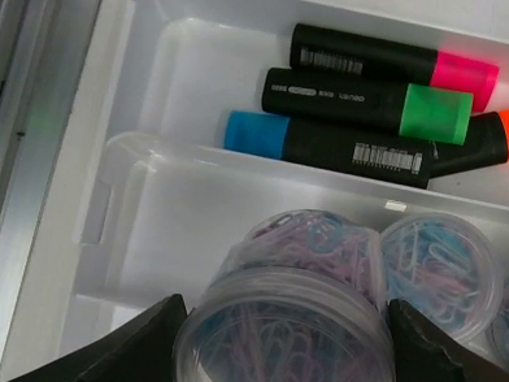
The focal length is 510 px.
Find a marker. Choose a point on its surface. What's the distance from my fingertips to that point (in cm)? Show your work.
Where the fingertips would meet: pixel (286, 311), depth ≈ 14.9 cm
Marker: pixel (416, 111), depth ≈ 25.0 cm
Ahead = object depth - fingertip depth = 25.0 - 14.9 = 10.1 cm
Right of the fingertips ≈ 5.9 cm
Down from the fingertips ≈ -8.7 cm
Distance = √(ahead² + right² + down²) = √(10.1² + 5.9² + (-8.7)²) = 14.6 cm
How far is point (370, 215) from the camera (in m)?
0.27
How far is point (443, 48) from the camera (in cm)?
25.2
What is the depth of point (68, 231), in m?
0.28
